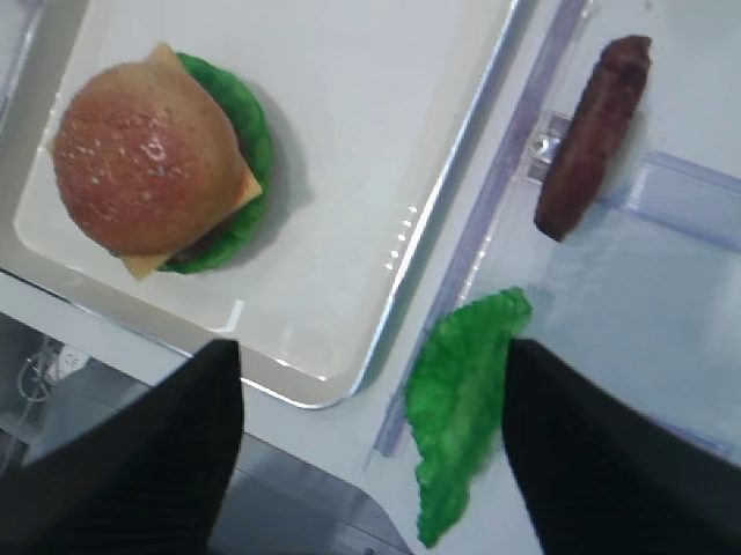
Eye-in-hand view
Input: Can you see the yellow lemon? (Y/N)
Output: N
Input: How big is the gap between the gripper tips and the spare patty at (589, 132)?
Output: 132 millimeters
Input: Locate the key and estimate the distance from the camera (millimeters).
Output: not in frame
